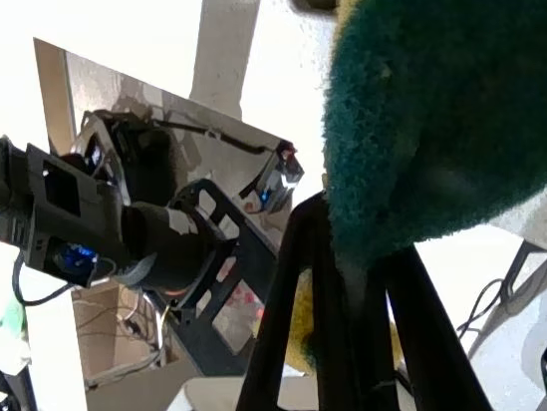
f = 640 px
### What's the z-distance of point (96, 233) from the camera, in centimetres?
Looks like 55 cm.

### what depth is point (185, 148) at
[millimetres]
2408 mm.

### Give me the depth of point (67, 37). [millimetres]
Maybe 877 mm.

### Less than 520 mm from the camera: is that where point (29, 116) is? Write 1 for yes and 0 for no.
0

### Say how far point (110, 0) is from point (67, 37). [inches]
roughly 7 in

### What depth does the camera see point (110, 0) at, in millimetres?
739 mm.

